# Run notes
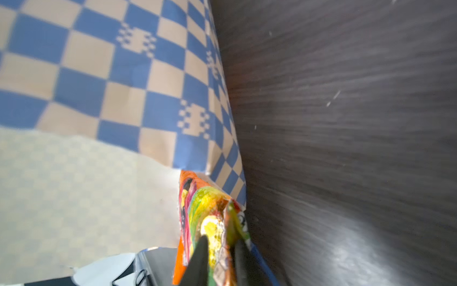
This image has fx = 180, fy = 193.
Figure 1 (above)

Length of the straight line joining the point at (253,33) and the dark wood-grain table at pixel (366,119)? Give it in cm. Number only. 9.7
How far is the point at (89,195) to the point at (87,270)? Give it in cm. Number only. 54.9
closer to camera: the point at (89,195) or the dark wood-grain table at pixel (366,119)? dark wood-grain table at pixel (366,119)
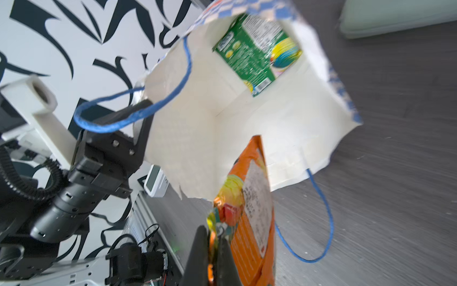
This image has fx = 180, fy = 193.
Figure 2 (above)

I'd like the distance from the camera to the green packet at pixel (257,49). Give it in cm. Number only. 38.7
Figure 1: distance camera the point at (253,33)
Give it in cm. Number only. 14.0
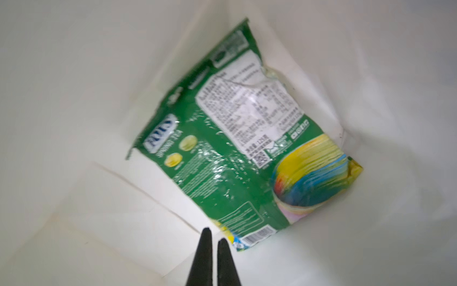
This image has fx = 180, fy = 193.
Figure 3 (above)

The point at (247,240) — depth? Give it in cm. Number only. 16.7
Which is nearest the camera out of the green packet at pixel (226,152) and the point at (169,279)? green packet at pixel (226,152)
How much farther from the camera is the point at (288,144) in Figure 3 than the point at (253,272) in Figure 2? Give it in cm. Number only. 4.0
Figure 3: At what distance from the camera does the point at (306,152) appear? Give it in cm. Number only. 14.3
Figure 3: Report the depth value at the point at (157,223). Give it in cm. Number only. 22.4
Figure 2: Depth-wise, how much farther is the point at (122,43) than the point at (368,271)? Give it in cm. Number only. 31.8
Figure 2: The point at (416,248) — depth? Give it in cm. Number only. 22.6
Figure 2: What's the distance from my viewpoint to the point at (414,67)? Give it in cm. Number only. 27.0
